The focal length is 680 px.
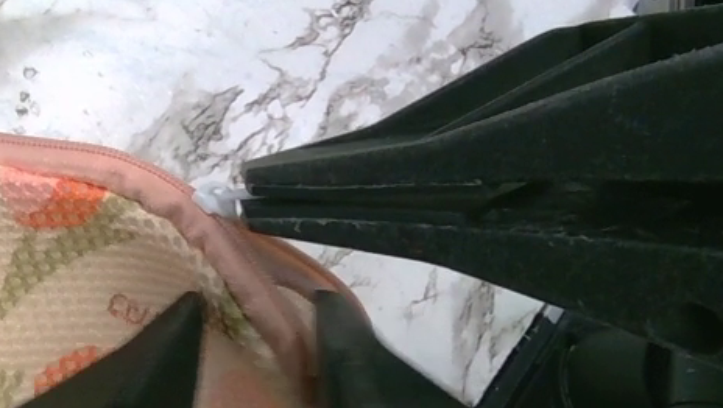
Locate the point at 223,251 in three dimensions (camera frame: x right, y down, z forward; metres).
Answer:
(-0.026, 0.009, 0.124)

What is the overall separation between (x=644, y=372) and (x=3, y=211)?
31.3cm

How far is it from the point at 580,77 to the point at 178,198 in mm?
77

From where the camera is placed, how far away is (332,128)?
0.364 metres

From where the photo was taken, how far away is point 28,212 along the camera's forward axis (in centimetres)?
12.0

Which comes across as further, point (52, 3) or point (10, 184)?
point (52, 3)

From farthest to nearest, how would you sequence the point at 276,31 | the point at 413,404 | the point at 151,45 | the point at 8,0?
the point at 276,31, the point at 151,45, the point at 8,0, the point at 413,404

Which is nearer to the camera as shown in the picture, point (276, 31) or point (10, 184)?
point (10, 184)

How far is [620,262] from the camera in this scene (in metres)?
0.098

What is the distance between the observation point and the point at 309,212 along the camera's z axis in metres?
0.123

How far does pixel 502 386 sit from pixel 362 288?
0.326 ft

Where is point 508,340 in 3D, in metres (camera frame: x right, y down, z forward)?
(0.081, 0.077, 0.387)

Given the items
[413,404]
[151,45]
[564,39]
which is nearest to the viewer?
[413,404]

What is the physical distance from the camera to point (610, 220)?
0.338 ft

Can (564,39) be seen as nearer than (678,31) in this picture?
No

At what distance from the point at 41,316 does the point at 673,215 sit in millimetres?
114

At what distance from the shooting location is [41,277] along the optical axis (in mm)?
126

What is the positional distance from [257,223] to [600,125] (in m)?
0.063

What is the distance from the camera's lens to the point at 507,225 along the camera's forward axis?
108 millimetres

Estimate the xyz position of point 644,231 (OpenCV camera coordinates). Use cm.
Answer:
(3.9, 0.4, 9.9)

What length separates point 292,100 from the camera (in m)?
0.356

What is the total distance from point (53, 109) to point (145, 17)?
6.8 cm

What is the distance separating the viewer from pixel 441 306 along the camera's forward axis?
370mm
